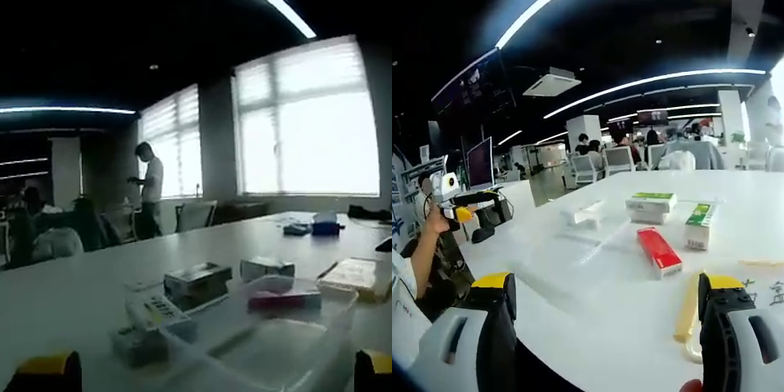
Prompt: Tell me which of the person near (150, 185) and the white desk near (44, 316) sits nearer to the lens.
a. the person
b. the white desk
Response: b. the white desk

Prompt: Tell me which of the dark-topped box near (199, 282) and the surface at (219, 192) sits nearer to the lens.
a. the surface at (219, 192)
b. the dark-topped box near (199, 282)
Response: b. the dark-topped box near (199, 282)

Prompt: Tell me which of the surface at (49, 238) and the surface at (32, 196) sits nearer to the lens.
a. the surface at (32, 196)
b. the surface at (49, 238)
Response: b. the surface at (49, 238)

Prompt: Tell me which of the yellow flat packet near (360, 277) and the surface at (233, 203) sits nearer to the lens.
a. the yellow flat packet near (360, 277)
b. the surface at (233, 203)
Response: a. the yellow flat packet near (360, 277)

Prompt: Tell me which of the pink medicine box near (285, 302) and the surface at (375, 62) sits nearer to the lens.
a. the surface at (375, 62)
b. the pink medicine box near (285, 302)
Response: b. the pink medicine box near (285, 302)

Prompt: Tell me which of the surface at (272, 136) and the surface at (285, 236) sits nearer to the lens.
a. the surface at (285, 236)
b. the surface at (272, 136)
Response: a. the surface at (285, 236)

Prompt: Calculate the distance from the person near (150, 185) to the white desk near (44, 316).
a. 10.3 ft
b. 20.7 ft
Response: a. 10.3 ft

